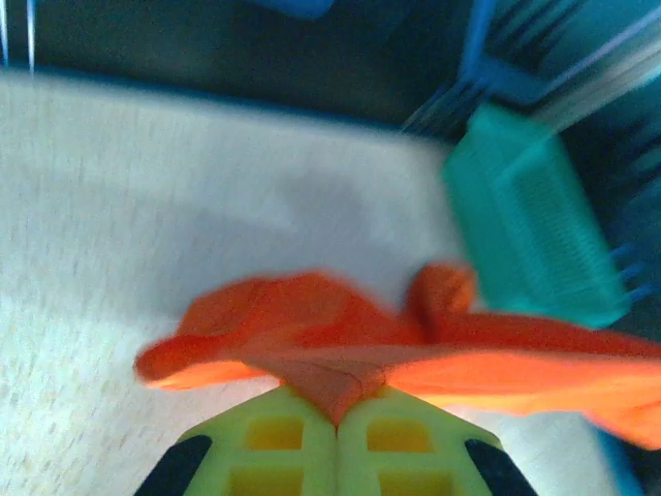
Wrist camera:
**If you measured straight from the spot at (33, 365) to the spot at (549, 55) with a ruler, what would you get? Tell me briefly.**
0.720 meters

**the spot at (226, 282) or the spot at (522, 33) nearer to camera
Answer in a sentence.**
The spot at (226, 282) is closest.

**How far does the camera sit from the spot at (33, 365)? Answer in a sentence.**
That's 0.285 meters.

**The spot at (328, 23) nearer to the lens than the spot at (409, 142)? True or false?**
True

**The spot at (194, 254) to the spot at (522, 33), how far? Tell me briefly.**
Estimated: 0.501 meters.

**What is the depth value of the spot at (194, 254)? Tell me briefly.**
0.385 meters or so.

